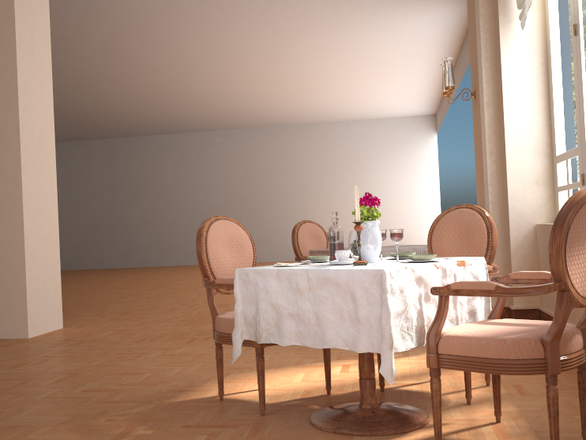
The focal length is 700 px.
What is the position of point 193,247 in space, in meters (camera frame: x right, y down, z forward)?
(-2.99, 0.83, 21.01)

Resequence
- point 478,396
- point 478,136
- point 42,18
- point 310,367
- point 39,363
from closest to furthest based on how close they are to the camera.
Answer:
point 478,396, point 310,367, point 39,363, point 478,136, point 42,18

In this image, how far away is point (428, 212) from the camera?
65.7 ft

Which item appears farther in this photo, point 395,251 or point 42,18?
point 42,18

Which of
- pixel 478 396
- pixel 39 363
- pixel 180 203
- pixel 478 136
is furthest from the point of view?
pixel 180 203

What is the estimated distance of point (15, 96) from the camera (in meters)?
6.16

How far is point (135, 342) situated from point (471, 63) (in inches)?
148

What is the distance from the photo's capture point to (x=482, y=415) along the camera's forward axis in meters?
3.02

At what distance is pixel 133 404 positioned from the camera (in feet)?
11.4

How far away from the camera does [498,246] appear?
5.78 m

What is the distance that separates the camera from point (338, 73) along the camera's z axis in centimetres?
1417

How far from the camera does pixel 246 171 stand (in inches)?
819

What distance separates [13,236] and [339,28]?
6.65 meters

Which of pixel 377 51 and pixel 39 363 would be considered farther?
pixel 377 51

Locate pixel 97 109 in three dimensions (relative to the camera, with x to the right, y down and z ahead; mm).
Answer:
(-4681, -2648, 16636)

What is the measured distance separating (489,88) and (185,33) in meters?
6.30

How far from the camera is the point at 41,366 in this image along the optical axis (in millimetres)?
4684

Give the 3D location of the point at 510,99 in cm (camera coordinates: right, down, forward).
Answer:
(172, -95, 561)

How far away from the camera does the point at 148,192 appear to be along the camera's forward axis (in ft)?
69.6

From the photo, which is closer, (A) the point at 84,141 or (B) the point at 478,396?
(B) the point at 478,396

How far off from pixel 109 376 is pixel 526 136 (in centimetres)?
363

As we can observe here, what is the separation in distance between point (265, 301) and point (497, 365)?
3.14ft

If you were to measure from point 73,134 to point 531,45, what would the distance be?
16908mm
